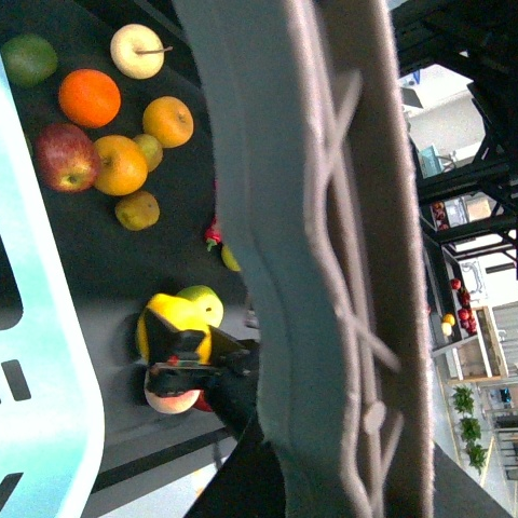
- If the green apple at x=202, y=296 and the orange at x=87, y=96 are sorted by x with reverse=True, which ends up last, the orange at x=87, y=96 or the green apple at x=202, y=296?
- the orange
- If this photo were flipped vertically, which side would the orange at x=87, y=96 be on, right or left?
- left
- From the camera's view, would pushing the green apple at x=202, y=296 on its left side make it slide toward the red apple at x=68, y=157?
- no
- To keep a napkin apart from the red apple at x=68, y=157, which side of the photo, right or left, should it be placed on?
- right
